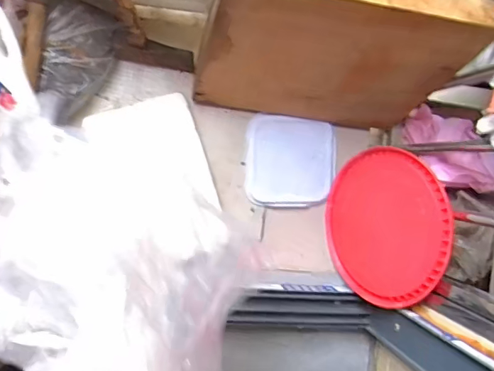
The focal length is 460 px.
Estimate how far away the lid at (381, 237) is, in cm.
89.3
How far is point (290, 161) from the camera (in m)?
0.993
